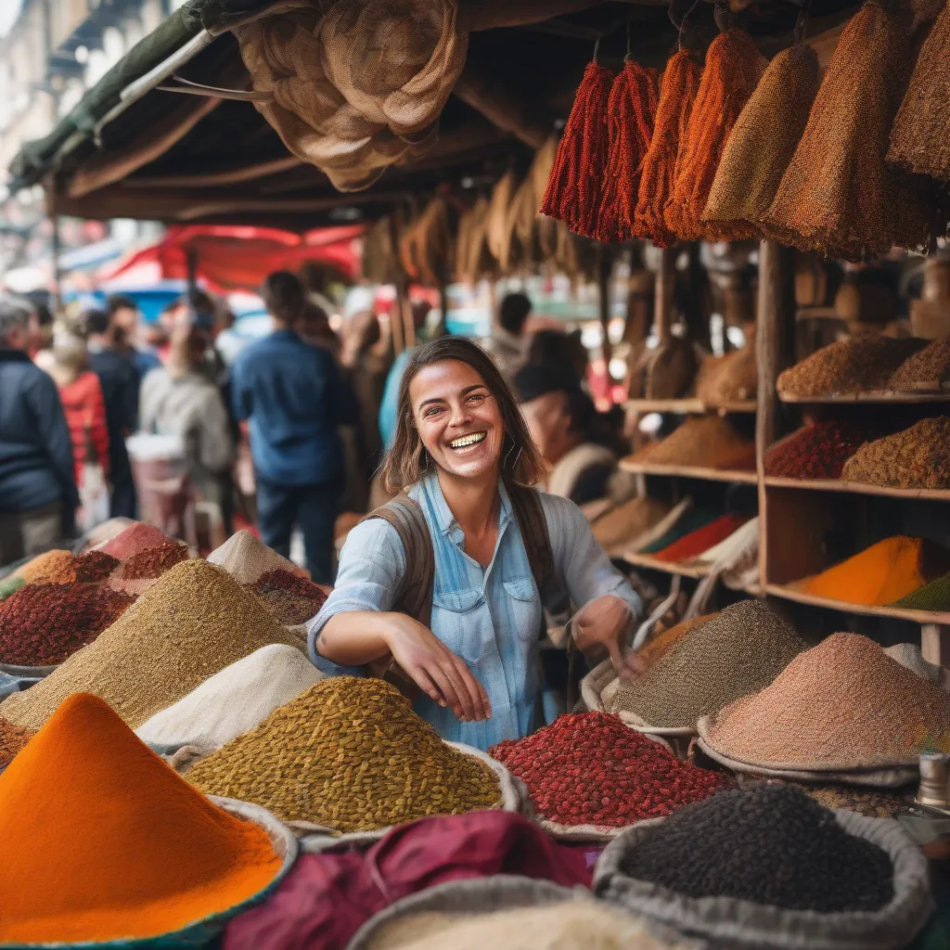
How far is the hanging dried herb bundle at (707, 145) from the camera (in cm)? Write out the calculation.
Edge pixels: (728, 28), (704, 237)
Real size ≈ 34.4 cm
Size in pixels = √((728 - 704)² + (237 - 28)²) = 210 px
Focal length ≈ 1140 px
Distance = focal length × real size / size in pixels = 1140 × 34.4 / 210 = 186.7 cm
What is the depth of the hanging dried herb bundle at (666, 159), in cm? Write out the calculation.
Edge pixels: (684, 46), (654, 246)
Real size ≈ 34.5 cm
Size in pixels = √((684 - 654)² + (246 - 46)²) = 202 px
Distance = focal length × real size / size in pixels = 1140 × 34.5 / 202 = 194.7 cm
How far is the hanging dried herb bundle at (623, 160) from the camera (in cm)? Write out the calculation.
Edge pixels: (635, 61), (616, 240)
Real size ≈ 32.1 cm
Size in pixels = √((635 - 616)² + (240 - 61)²) = 180 px
Distance = focal length × real size / size in pixels = 1140 × 32.1 / 180 = 203.3 cm
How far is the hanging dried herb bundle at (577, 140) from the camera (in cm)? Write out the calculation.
Edge pixels: (605, 67), (566, 223)
Real size ≈ 29.2 cm
Size in pixels = √((605 - 566)² + (223 - 67)²) = 161 px
Distance = focal length × real size / size in pixels = 1140 × 29.2 / 161 = 206.8 cm
